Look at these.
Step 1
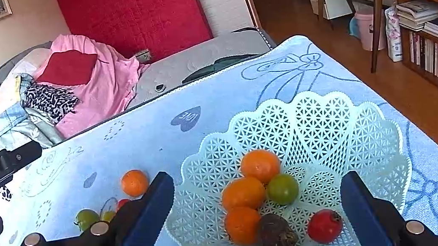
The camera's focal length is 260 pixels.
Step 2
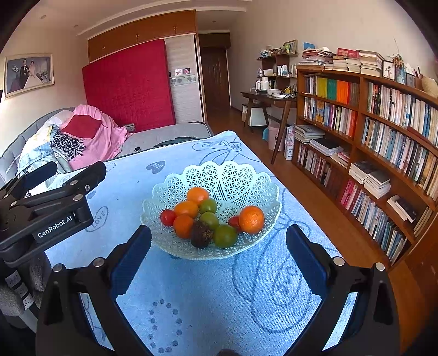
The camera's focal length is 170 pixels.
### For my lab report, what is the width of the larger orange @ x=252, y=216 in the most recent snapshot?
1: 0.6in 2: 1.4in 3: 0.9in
2: 1.4in

